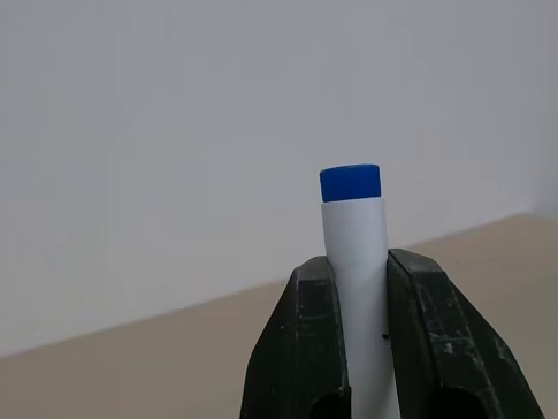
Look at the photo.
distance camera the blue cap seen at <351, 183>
3.6 in

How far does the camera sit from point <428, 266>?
3.2 in

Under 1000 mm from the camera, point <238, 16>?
yes

